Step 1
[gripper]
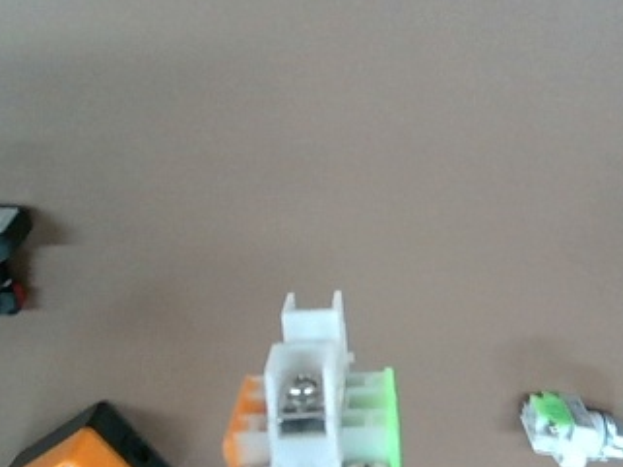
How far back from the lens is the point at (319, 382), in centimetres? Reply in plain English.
Around 12.5 cm.
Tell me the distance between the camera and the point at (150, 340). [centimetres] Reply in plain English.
45.2 cm or so.
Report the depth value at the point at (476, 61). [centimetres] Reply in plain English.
I'd estimate 38.7 cm.
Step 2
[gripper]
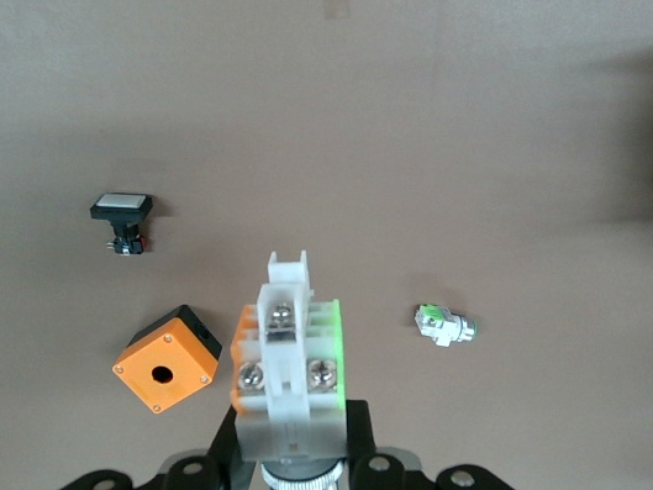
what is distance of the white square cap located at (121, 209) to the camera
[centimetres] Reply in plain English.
Depth: 45.9 cm.
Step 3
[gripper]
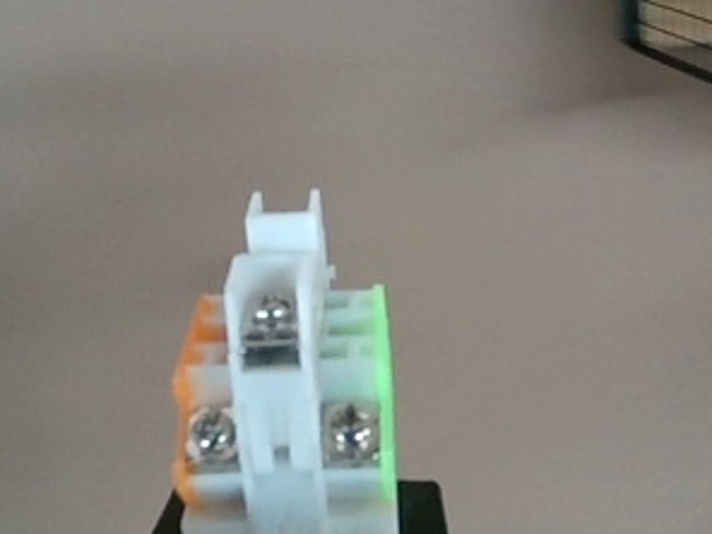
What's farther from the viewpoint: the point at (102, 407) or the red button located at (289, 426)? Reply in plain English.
The point at (102, 407) is deeper.
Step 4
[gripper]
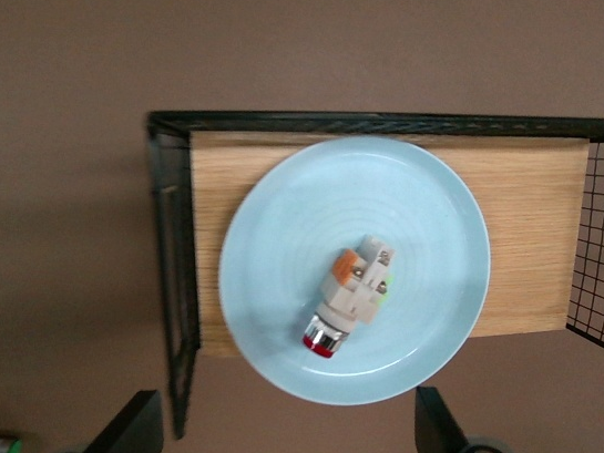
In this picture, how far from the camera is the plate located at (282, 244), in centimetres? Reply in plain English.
That's 28.1 cm.
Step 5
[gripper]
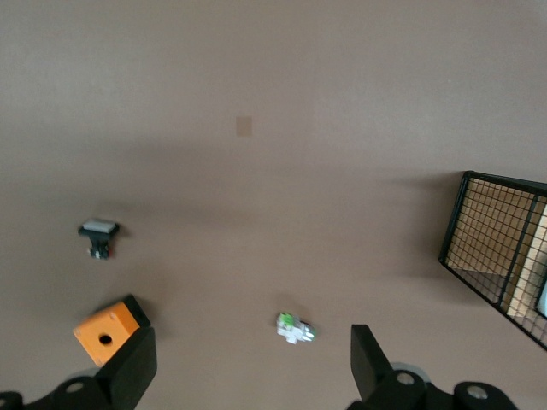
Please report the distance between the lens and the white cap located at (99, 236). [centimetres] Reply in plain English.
The depth is 51.0 cm.
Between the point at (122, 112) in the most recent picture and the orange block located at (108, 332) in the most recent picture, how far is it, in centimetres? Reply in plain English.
It's about 34.1 cm.
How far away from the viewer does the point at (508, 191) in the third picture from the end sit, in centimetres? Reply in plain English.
Depth: 55.3 cm.
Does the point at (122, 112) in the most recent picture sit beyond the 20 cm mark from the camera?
Yes.
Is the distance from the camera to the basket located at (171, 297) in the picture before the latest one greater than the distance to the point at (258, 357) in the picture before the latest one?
No.
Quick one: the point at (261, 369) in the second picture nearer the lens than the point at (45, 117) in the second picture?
Yes.
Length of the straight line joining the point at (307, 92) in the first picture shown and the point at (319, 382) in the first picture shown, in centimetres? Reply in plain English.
I get 28.9 cm.
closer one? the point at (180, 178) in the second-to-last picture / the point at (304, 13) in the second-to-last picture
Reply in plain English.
The point at (180, 178) in the second-to-last picture is closer to the camera.
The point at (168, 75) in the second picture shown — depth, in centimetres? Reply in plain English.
The camera is 44.6 cm from the point at (168, 75) in the second picture shown.
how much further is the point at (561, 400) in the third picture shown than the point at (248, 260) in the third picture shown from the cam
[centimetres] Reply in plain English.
Just about 47.2 cm.
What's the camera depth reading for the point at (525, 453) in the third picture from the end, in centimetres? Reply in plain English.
Roughly 62.4 cm from the viewpoint.
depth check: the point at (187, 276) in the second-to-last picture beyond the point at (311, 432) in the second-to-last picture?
No.
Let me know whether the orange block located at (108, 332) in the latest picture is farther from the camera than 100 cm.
No.
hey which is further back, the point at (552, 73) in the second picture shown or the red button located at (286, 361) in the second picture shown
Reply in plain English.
The point at (552, 73) in the second picture shown is deeper.
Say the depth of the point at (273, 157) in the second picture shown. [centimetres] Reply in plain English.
I'd estimate 47.6 cm.
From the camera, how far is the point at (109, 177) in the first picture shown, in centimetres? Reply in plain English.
Around 41.8 cm.
